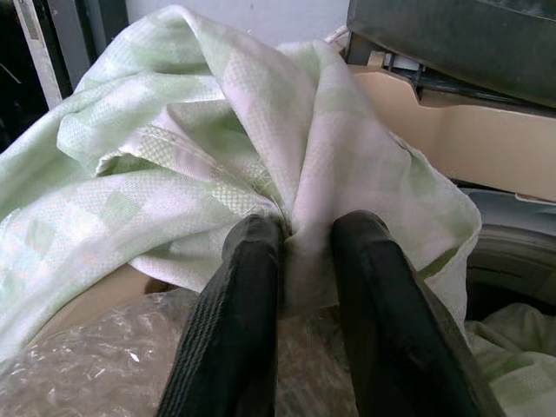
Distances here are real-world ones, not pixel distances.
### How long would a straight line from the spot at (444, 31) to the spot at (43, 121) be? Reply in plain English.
Close to 25.4 centimeters.

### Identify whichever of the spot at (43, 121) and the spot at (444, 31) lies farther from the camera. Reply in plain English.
The spot at (444, 31), I'd say.

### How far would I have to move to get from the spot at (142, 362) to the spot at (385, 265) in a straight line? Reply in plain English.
Roughly 7.1 centimeters.

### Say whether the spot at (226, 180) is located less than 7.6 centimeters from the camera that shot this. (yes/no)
no

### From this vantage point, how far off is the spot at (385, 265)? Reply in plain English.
6.9 centimeters.

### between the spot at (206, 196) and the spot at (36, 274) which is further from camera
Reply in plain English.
The spot at (36, 274) is deeper.

